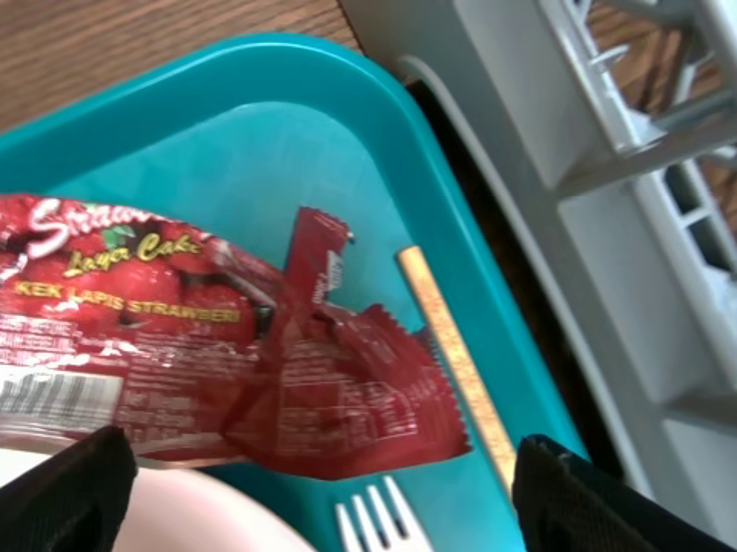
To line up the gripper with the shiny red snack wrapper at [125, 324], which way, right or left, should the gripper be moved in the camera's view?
Left
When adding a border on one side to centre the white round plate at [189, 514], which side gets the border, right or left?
Left
